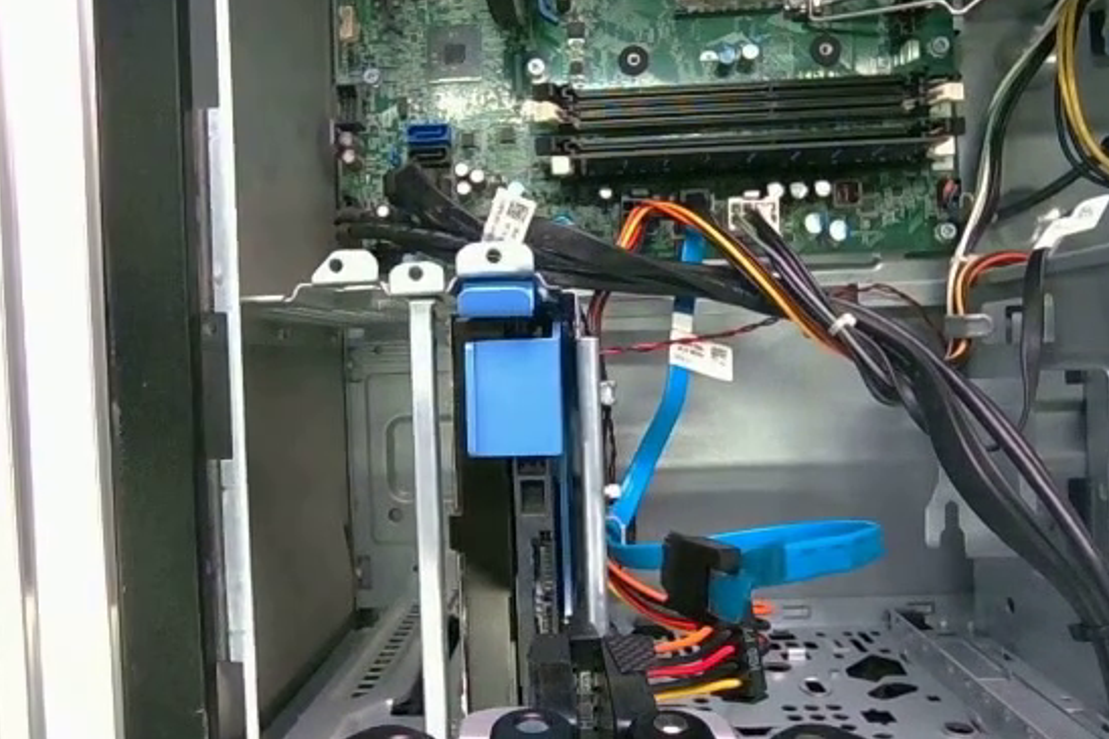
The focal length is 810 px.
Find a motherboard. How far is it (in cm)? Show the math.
Position in the image: (587, 41)
Edges: (336, 61), (956, 61)
Size in the image = 956 - 336 = 620 px
True size: about 24.7 cm
Depth = focal length * true size / size in the image = 810 * 24.7 / 620 = 32.3 cm
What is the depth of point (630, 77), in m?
0.321
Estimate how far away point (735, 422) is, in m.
0.337
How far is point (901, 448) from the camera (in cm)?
33.2
